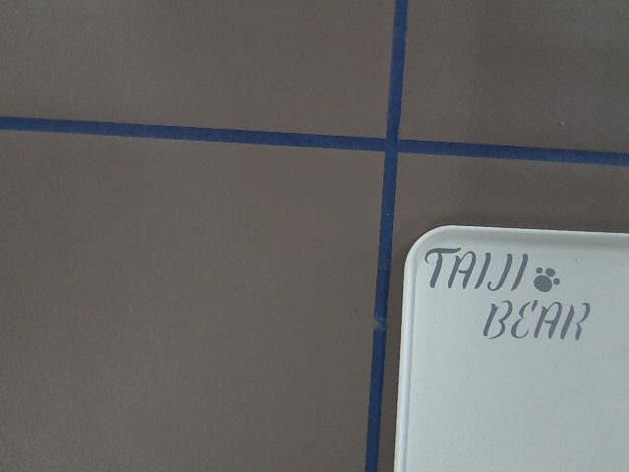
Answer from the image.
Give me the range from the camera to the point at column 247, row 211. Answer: 0.348 m.
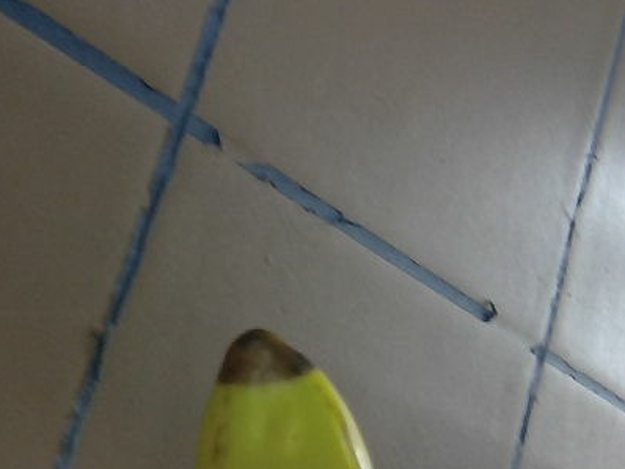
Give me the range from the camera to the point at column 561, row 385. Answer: 0.645 m.
